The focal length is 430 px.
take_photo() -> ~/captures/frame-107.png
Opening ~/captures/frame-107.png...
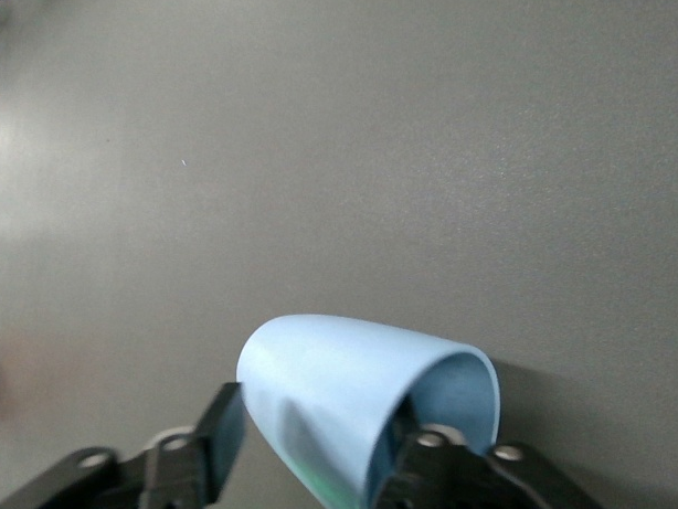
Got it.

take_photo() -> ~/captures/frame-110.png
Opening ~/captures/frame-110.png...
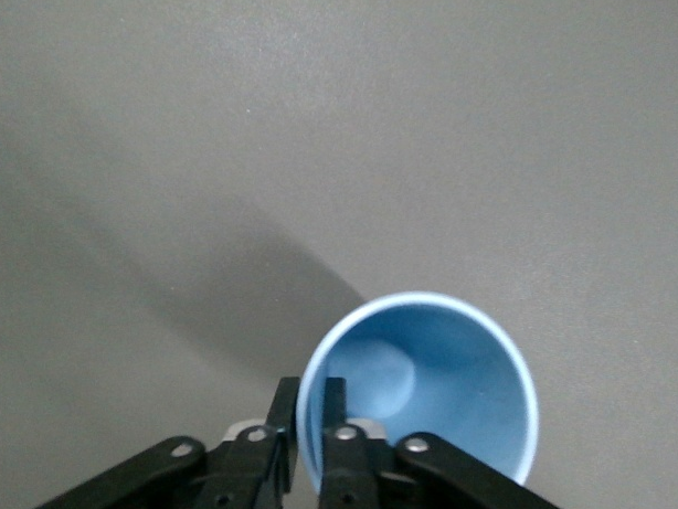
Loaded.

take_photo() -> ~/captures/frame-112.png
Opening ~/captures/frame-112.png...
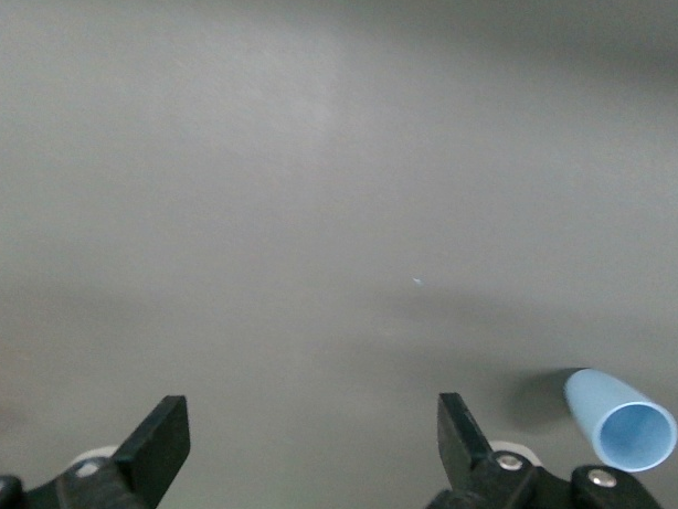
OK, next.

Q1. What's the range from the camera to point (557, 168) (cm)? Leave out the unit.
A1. 49.0

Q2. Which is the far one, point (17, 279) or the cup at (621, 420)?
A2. point (17, 279)

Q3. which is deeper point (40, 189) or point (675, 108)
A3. point (40, 189)

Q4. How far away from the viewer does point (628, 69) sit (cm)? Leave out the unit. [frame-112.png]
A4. 46.5

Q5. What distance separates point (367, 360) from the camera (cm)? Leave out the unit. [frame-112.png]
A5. 54.9

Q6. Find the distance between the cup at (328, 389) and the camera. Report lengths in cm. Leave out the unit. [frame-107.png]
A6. 14.6

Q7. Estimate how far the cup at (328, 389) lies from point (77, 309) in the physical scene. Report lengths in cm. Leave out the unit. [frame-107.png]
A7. 47.8

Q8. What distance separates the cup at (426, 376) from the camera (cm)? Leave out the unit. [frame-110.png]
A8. 21.8

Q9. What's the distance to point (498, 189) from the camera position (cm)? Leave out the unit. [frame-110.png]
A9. 24.9

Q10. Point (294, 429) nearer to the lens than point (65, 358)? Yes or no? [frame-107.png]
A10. Yes.

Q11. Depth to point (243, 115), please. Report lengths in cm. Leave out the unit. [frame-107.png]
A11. 32.6

